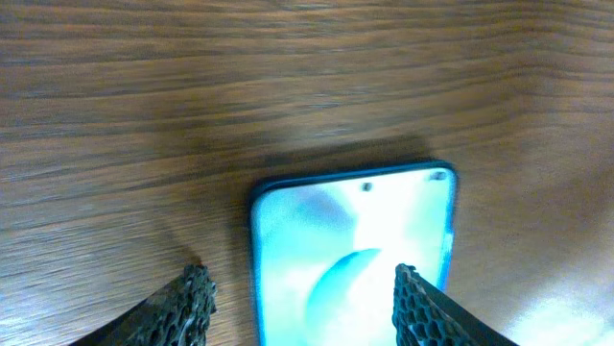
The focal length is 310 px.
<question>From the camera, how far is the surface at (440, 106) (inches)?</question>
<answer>4.5</answer>
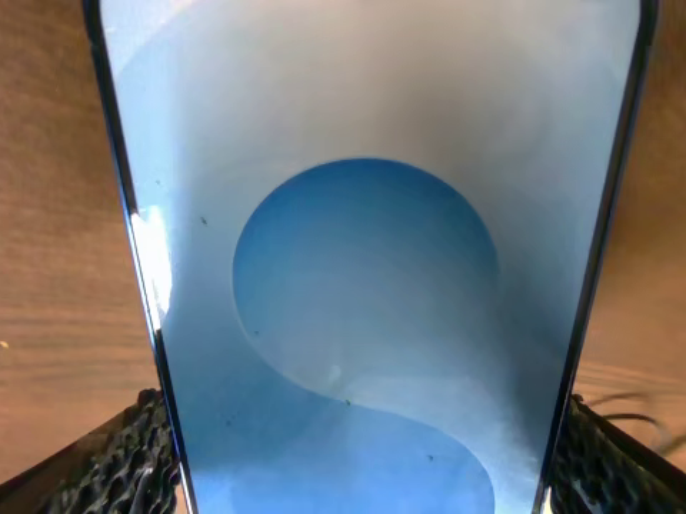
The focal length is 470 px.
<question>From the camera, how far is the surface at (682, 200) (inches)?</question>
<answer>8.6</answer>
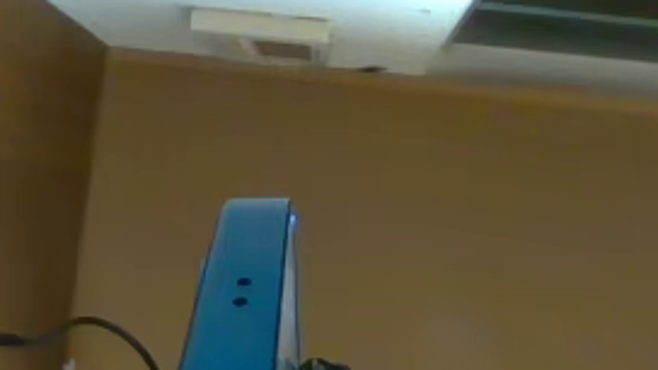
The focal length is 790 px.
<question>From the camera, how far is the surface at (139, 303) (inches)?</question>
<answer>34.5</answer>
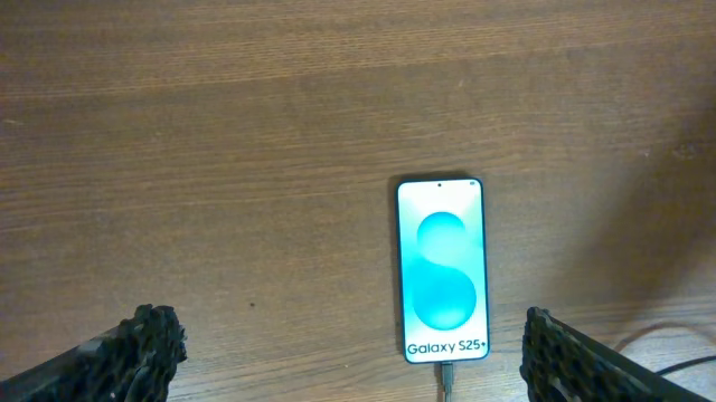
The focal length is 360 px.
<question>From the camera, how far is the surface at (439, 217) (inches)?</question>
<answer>12.3</answer>
